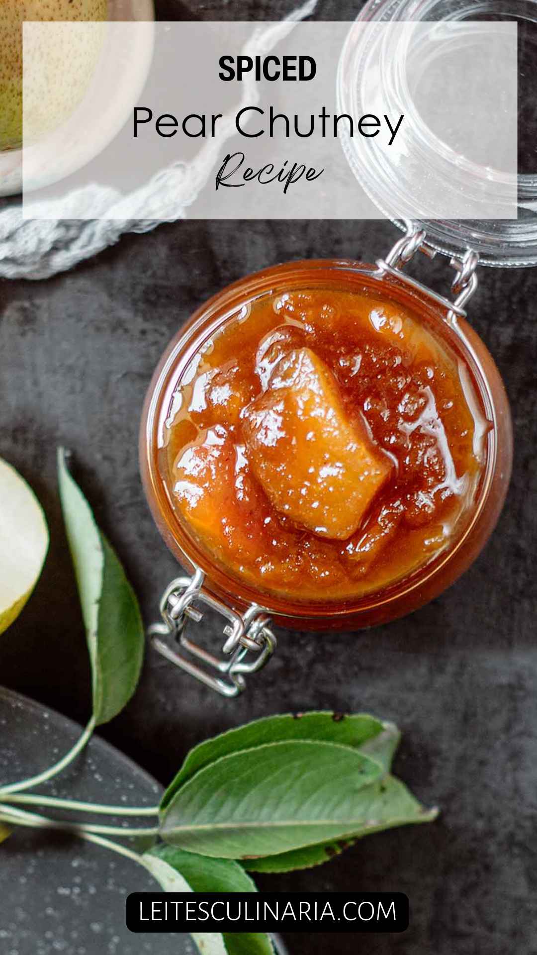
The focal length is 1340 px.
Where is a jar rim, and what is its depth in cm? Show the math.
Position in the image: (180, 365)
Opposite edges: (271, 614), (320, 259)
Apparent size = √((320 − 271)² + (614 − 259)²) = 358 px
True size ≈ 8.9 cm
Distance from the camera = focal length × true size / apparent size = 1340 × 8.9 / 358 = 33.3 cm
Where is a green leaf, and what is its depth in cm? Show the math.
Position in the image: (102, 605)
Opposite edges: (60, 448), (123, 706)
Apparent size = √((123 − 60)² + (706 − 448)²) = 266 px
True size ≈ 7.3 cm
Distance from the camera = focal length × true size / apparent size = 1340 × 7.3 / 266 = 36.8 cm
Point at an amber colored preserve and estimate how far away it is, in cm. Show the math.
Position in the image: (325, 443)
Opposite edges: (147, 409), (505, 477)
Apparent size = √((505 − 147)² + (477 − 409)²) = 364 px
True size ≈ 8.7 cm
Distance from the camera = focal length × true size / apparent size = 1340 × 8.7 / 364 = 32.0 cm
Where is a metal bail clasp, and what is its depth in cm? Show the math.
Position in the image: (233, 630)
Opposite edges: (160, 601), (261, 668)
Apparent size = √((261 − 160)² + (668 − 601)²) = 121 px
True size ≈ 3.0 cm
Distance from the camera = focal length × true size / apparent size = 1340 × 3.0 / 121 = 33.2 cm
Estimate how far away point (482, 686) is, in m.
0.379
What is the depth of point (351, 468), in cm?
30.5
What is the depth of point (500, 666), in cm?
37.8
